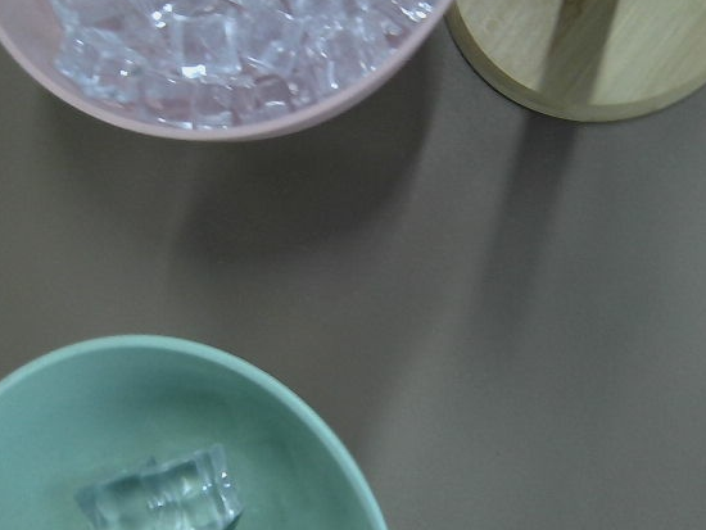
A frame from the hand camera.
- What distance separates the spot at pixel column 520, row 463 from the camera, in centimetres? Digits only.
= 29.4
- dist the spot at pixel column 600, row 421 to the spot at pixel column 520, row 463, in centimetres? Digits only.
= 4.4
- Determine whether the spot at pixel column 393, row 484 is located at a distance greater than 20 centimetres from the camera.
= Yes.
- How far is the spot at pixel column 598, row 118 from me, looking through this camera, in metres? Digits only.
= 0.284
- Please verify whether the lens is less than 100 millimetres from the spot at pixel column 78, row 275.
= No.
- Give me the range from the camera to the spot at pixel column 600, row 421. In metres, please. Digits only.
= 0.291
